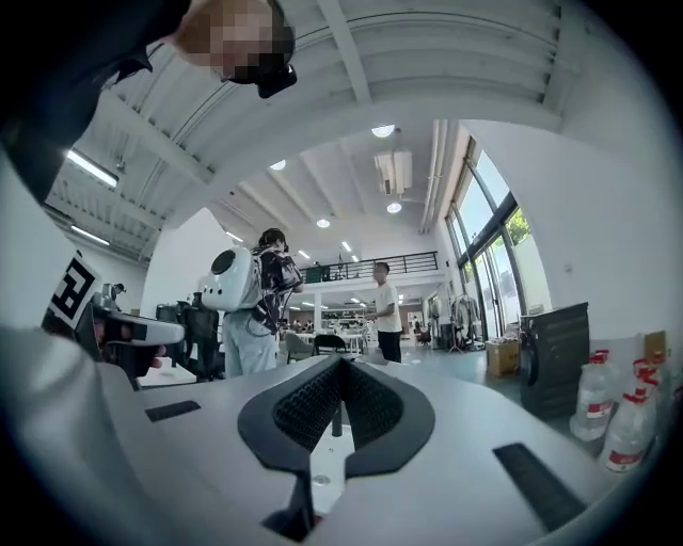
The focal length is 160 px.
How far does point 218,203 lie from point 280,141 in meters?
6.192

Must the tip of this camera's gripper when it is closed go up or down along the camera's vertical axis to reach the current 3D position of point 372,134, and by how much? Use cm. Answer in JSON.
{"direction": "up", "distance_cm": 375.3}

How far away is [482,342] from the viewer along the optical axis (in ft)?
9.903

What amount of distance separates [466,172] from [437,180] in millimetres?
957

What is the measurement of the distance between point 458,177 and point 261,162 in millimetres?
4779

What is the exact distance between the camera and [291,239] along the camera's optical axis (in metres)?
7.524

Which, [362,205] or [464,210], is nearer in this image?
[464,210]

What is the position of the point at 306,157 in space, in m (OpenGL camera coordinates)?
(-1.067, 3.513, -4.129)

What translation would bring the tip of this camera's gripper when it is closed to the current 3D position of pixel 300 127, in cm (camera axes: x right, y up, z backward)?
(-32.8, 122.7, -88.8)

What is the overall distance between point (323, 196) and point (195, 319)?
575.0 cm

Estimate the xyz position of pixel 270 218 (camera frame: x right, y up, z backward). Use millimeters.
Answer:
(-3179, 2508, -6553)

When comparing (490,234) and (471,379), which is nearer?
(471,379)

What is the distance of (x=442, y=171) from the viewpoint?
363.0cm

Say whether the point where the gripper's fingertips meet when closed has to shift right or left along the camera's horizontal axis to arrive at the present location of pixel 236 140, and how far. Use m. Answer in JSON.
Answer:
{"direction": "left", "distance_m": 1.018}

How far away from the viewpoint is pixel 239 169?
1244 millimetres

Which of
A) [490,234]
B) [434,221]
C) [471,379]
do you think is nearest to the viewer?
[471,379]

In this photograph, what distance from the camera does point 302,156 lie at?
4077 mm

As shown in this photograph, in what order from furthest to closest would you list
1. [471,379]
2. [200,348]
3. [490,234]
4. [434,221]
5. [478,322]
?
[434,221]
[478,322]
[490,234]
[471,379]
[200,348]

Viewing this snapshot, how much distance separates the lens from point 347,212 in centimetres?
659.3

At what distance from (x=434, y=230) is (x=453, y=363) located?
4.990 m

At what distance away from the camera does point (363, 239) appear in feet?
22.222

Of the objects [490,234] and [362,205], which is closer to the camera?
[490,234]

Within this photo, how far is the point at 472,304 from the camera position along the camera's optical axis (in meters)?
3.378

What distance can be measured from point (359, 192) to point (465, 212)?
3.536 m

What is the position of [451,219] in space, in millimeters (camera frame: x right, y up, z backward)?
(3760, 1919, -4766)

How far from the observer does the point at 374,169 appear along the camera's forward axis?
4.448 m

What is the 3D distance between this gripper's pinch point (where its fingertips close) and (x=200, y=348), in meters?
1.802
